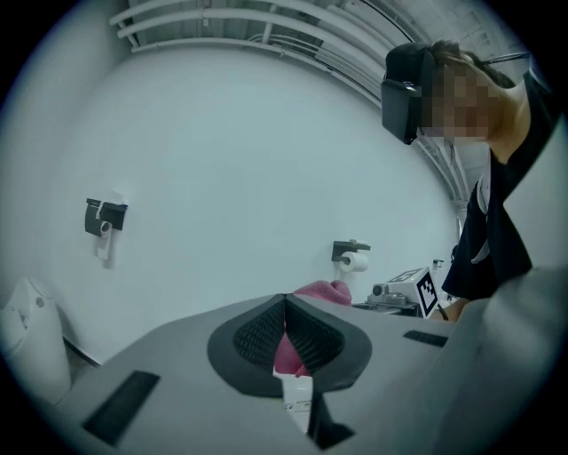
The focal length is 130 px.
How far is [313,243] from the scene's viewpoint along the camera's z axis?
576 millimetres

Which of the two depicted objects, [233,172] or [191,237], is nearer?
[191,237]

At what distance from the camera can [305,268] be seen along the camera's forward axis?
554 mm

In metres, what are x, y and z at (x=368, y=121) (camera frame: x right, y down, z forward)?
(0.722, -0.879, 0.831)

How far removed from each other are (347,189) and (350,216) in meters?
0.145

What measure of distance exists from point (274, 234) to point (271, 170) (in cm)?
27.4

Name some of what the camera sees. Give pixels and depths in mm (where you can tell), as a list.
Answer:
- small bracket [106,219]
- toilet-paper holder [352,255]: 517 mm

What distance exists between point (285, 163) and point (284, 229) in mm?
297

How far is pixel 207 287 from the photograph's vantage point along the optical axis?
435 mm

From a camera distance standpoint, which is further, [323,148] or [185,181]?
[323,148]

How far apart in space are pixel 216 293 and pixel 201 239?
0.686 feet

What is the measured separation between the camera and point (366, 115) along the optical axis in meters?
0.844

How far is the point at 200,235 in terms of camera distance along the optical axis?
0.446 m

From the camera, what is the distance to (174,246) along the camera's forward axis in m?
0.413

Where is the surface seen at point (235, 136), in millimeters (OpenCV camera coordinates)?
(-207, -403, 516)

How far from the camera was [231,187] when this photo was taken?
49.6cm

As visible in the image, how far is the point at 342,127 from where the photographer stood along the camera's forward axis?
2.351 feet

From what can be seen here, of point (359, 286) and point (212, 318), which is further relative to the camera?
point (359, 286)
